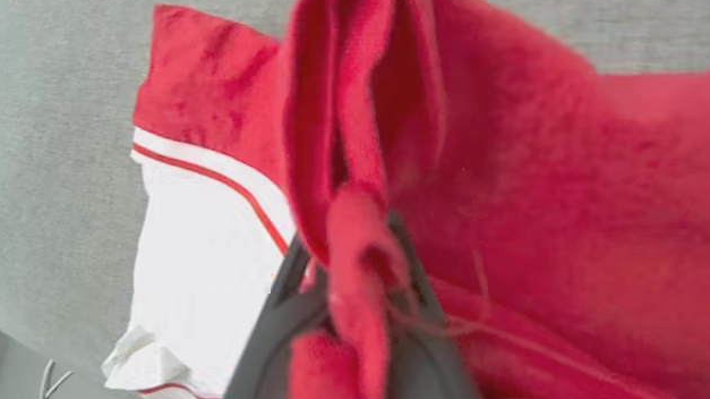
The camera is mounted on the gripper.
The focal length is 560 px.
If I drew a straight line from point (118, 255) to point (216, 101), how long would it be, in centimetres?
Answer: 11.8
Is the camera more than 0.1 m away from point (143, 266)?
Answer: Yes.
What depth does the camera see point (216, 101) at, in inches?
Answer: 9.1
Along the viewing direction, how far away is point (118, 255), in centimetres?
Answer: 29.5
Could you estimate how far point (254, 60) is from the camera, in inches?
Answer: 9.0
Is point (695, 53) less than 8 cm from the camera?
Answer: No.
